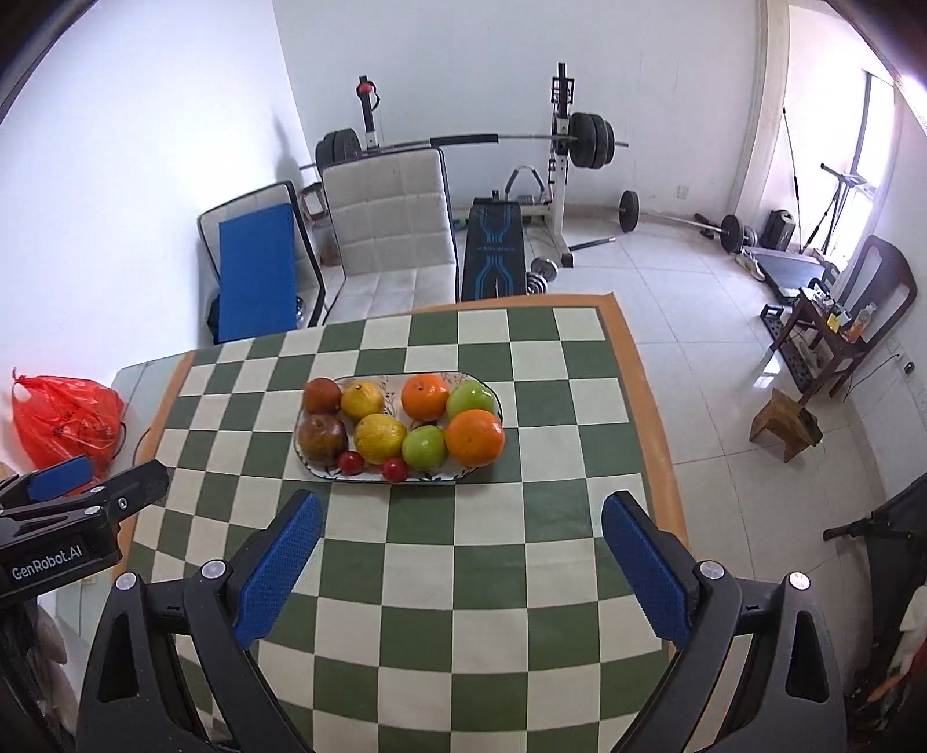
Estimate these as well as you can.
How wide is the green apple at (423, 445) where the fingers would close on it? Reply in plain English.
Measured across, the green apple at (423, 445) comes to 2.0 inches.
the yellow lemon at (378, 435) how wide
Reply in plain English.
A gripper closing on the yellow lemon at (378, 435) needs an opening of about 2.3 inches.
Okay, the yellow lemon at (378, 435) versus the plate at (391, 385): which one's closer to the camera? Reply in plain English.
Between the yellow lemon at (378, 435) and the plate at (391, 385), the one closer to the camera is the yellow lemon.
How far back from the lens is the green apple at (423, 445)? Reply in plain English.
In camera coordinates, the green apple at (423, 445) has a depth of 15.5 inches.
I want to know how far the brownish apple at (323, 438) is from the camera. Reply in plain English.
The distance between the lens and the brownish apple at (323, 438) is 15.9 inches.
